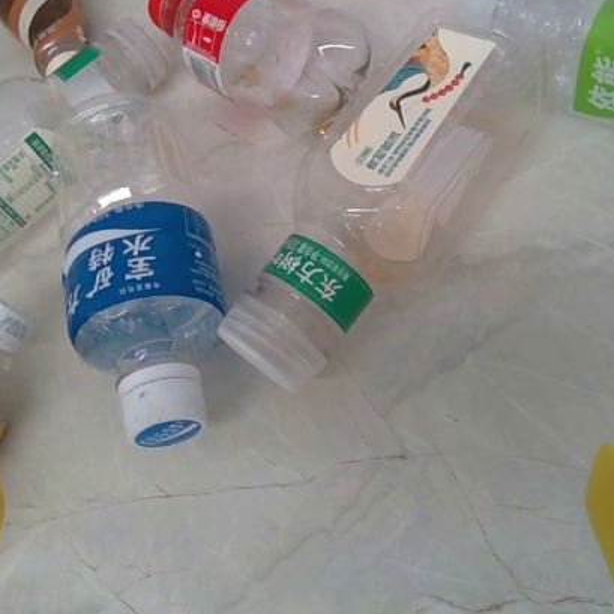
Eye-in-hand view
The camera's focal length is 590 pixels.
Which has less clearance from the photo's bottom edge, the blue-labelled bottle @ [140, 269] or the brown-label bottle @ [36, 2]?
a: the brown-label bottle
b: the blue-labelled bottle
b
To swap the places of the brown-label bottle @ [36, 2] and the blue-labelled bottle @ [140, 269], which way in the image must the brown-label bottle @ [36, 2] move, left or right?
a: right
b: left
a
If the photo were cut vertically halfway between the blue-labelled bottle @ [140, 269] and the brown-label bottle @ [36, 2], would the brown-label bottle @ [36, 2] be on the left or right piece?
a: right
b: left
b
If an ultrasonic sensor beside the lens pinged both, which echo would return first: the brown-label bottle @ [36, 2] or the blue-labelled bottle @ [140, 269]?
a: the brown-label bottle
b: the blue-labelled bottle
b
